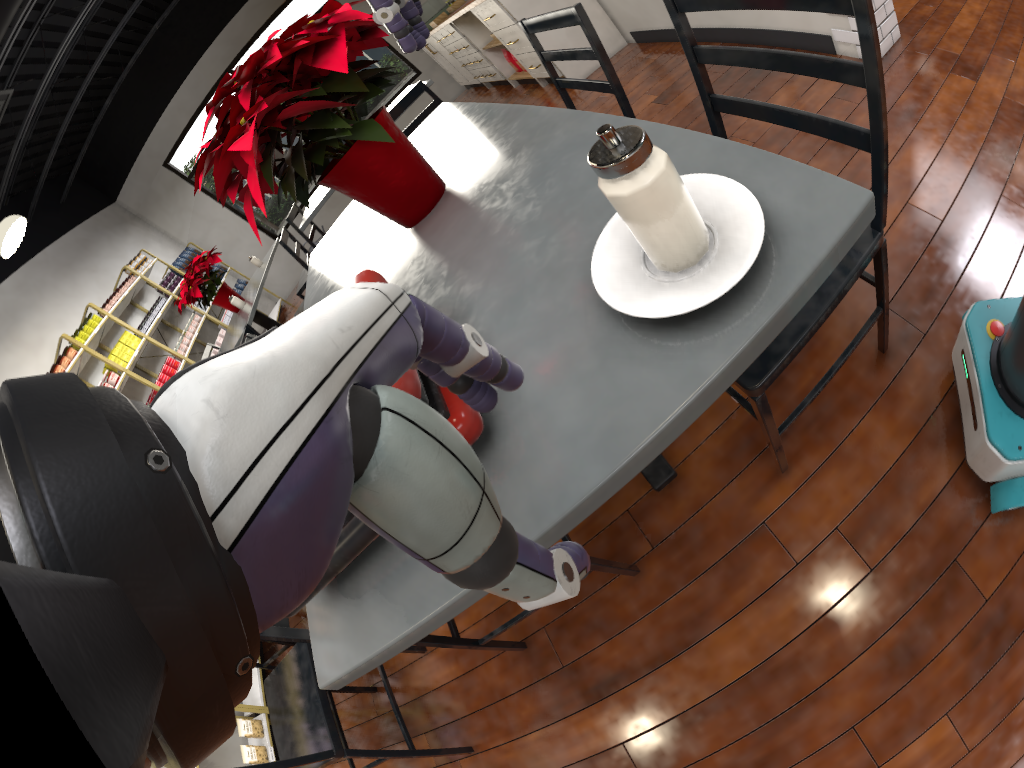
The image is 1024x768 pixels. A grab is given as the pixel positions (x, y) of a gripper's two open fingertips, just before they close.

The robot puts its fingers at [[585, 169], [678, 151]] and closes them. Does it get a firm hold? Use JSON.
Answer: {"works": true}

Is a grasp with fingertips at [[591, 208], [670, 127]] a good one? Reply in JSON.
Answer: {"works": true}

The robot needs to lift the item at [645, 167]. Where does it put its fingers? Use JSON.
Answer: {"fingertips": [[588, 190], [669, 140]]}

